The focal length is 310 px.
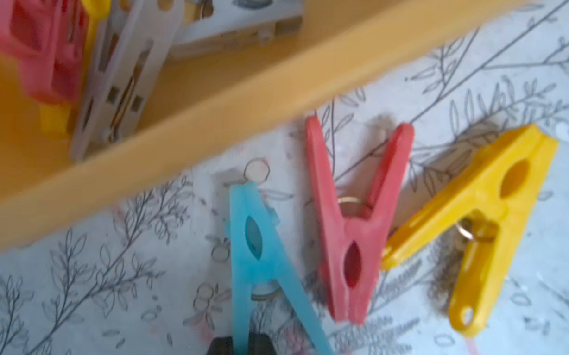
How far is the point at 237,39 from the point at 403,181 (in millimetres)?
64

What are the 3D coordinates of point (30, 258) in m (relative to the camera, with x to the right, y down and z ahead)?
(-0.086, 0.026, 0.093)

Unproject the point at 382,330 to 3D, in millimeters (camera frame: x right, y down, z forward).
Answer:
(27, 42, 98)

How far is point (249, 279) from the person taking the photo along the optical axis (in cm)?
9.1

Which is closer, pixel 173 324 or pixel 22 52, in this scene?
pixel 22 52

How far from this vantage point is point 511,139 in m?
0.10

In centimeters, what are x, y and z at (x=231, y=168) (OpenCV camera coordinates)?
(-1.8, -0.3, 9.8)

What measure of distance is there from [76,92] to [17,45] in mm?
17

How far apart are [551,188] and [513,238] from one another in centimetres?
2.1

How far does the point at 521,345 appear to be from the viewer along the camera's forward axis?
101mm

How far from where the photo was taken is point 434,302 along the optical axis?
0.328ft

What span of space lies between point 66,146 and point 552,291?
14.5 centimetres

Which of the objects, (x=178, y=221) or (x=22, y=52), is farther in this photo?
(x=178, y=221)

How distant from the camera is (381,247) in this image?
0.302 feet

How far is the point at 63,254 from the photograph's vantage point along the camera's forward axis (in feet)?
0.31

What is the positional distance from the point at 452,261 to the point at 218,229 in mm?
69

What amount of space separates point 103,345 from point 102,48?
8.7 centimetres

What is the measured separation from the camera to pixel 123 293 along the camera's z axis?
94 mm

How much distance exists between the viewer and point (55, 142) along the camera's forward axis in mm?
81

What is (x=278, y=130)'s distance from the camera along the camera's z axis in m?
0.10

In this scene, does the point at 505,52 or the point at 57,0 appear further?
the point at 505,52
